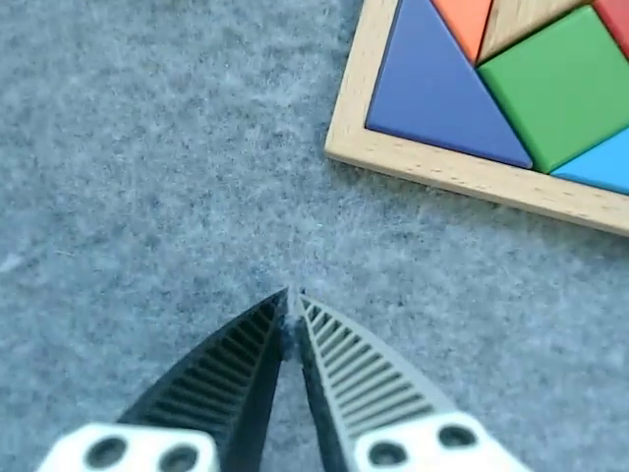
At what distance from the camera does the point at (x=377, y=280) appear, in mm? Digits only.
133
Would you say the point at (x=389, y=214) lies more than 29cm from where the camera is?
Nope.
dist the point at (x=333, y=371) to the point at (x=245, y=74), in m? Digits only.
0.095
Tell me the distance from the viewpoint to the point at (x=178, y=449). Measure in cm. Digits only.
7.2
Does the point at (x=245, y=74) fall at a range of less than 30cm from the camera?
Yep.
